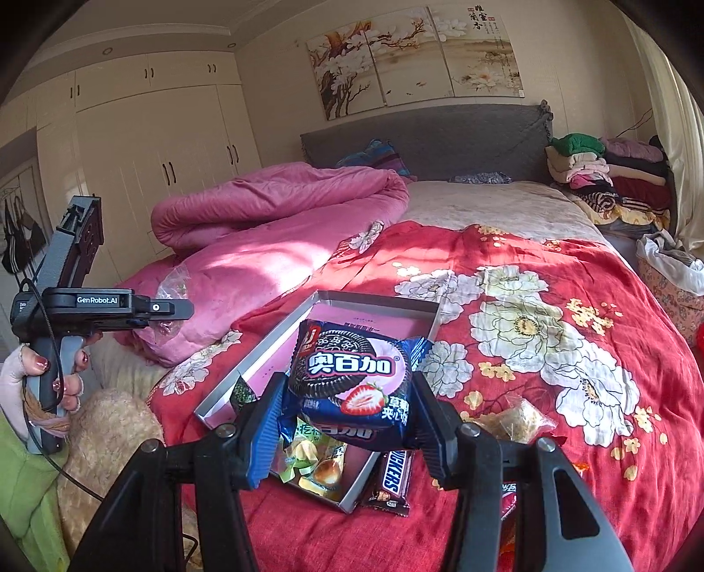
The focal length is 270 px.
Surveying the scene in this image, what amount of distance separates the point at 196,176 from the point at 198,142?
36.9 centimetres

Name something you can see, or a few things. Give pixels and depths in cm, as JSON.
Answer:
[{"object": "dark blue strawberry sandwich-cookie pack", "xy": [352, 379], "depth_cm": 10.0}, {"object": "red flowered bedspread", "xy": [550, 352], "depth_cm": 26.8}]

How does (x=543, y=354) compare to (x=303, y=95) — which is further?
(x=303, y=95)

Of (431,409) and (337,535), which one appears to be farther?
(337,535)

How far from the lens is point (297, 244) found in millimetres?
642

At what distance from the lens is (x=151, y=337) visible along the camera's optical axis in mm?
387

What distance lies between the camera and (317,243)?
66.1cm

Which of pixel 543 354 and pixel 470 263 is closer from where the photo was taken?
pixel 543 354

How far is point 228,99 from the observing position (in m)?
2.065

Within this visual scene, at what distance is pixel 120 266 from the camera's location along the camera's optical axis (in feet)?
5.135

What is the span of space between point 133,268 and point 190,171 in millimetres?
1027

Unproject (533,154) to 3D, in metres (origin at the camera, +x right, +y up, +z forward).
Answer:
(1.315, 1.094, 1.350)

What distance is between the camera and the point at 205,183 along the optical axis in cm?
211.6

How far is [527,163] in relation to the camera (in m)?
1.411

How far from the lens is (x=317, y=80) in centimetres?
188.6

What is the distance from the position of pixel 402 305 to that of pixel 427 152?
185.5 centimetres

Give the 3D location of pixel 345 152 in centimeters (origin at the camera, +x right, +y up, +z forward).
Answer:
(-2.9, 134.3, 205.8)

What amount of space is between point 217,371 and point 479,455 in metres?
0.433
